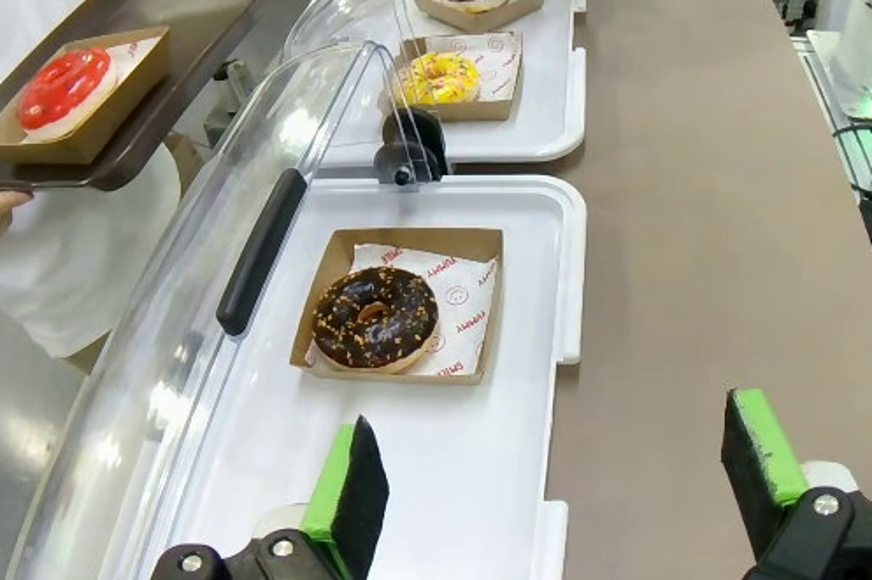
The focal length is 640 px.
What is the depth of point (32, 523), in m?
0.22
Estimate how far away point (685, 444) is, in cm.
39.3
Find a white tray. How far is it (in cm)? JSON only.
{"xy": [469, 558], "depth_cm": 35.3}
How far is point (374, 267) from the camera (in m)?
0.50
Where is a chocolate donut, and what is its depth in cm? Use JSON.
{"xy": [376, 318], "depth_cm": 45.1}
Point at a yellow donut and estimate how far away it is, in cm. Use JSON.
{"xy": [437, 77], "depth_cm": 65.4}
